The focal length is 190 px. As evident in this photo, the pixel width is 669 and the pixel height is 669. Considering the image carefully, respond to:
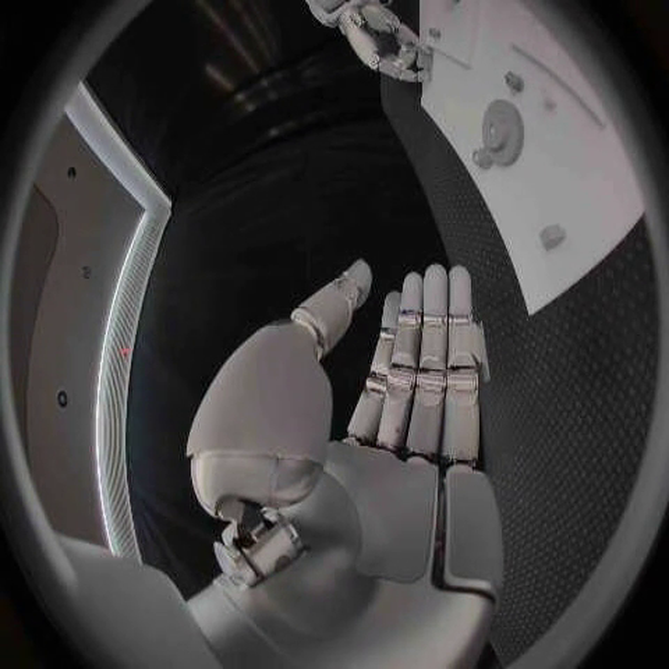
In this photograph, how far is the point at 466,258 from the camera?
28.0cm

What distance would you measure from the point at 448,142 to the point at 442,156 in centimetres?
3.7

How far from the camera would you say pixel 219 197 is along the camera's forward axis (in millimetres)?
1108

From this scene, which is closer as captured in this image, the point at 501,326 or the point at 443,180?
the point at 501,326

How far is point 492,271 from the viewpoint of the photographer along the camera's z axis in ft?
0.691

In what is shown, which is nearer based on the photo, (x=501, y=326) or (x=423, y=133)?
(x=501, y=326)

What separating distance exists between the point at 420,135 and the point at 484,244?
29.1 centimetres

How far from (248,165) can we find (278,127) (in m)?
0.307

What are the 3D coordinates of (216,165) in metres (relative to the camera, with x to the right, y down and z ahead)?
(-1.020, -1.153, 1.185)

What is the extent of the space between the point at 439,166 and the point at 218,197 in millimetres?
1464

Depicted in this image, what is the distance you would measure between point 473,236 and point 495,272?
0.068m

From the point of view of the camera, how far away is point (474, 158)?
159 mm

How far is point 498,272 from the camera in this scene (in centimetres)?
19.9

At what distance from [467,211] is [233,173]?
1.595 meters

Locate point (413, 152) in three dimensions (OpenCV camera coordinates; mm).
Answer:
(203, -390, 399)

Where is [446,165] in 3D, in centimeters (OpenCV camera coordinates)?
(20.2, -25.1, 26.6)

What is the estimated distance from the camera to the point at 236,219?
3.110ft

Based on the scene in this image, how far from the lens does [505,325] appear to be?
198mm

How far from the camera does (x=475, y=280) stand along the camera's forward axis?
0.852 ft

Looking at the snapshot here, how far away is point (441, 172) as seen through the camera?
0.962ft
